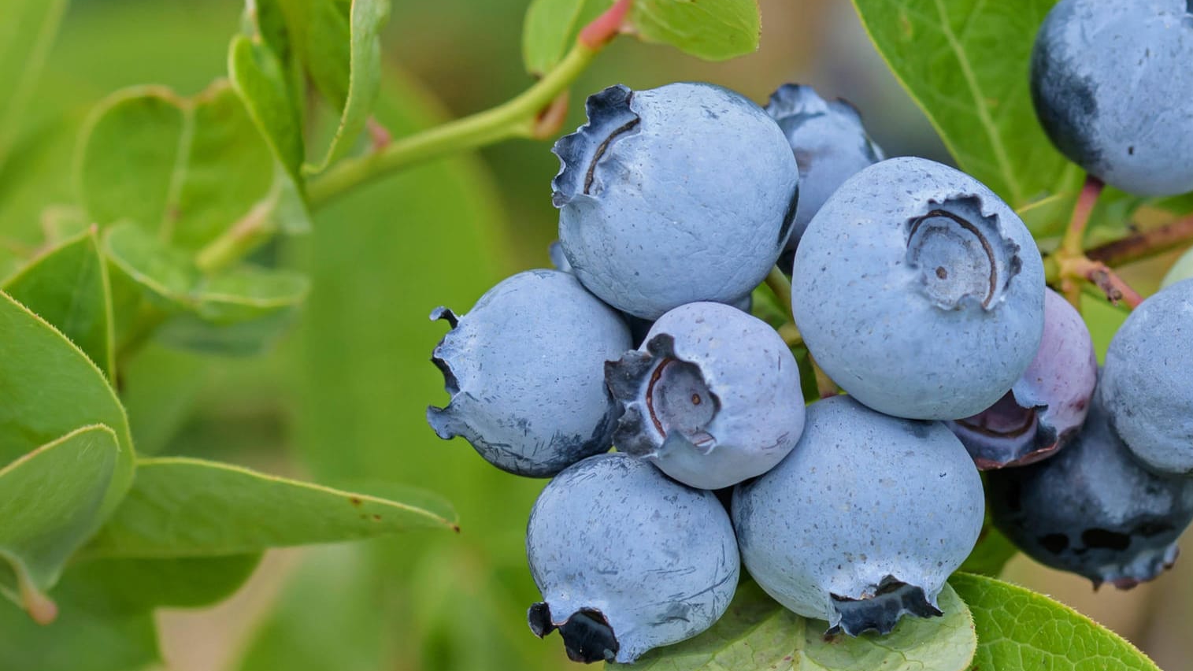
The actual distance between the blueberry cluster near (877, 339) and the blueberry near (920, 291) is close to 0.4 cm.
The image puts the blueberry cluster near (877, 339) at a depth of 10.8 cm.
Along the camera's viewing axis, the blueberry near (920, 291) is 10.7 cm out.
